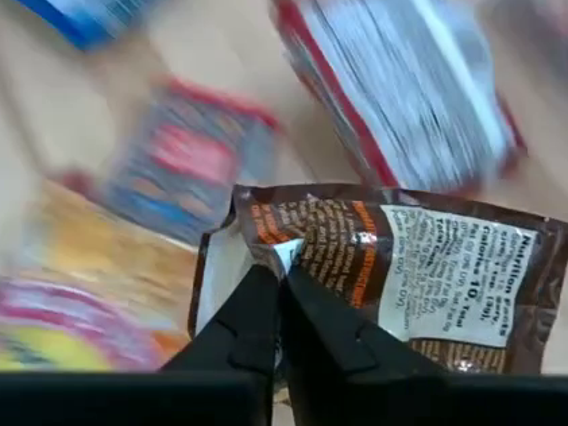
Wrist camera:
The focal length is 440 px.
Report the depth value at the surface at (x=448, y=97). Give it in m.

0.221

What's the distance from my viewpoint to the surface at (x=6, y=295), in m?

0.175

Between the surface at (x=425, y=175) and the surface at (x=150, y=228), how far is it, in m?

0.130

How long would a straight line from the surface at (x=246, y=144) to the surface at (x=398, y=96) be, in m?

0.078

